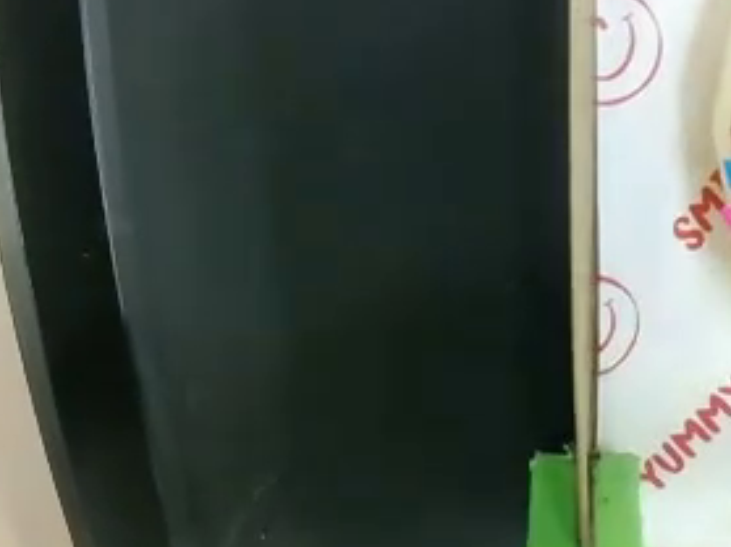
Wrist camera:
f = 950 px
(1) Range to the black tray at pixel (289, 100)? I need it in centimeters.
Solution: Estimated at 14.4 centimeters.
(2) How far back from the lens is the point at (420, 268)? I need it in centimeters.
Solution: 15.2 centimeters or so.
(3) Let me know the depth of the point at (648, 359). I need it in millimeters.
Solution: About 139 millimeters.
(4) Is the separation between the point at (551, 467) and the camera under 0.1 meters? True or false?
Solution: false
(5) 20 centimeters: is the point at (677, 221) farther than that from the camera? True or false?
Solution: false
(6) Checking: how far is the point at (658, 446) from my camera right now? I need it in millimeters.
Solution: Close to 143 millimeters.
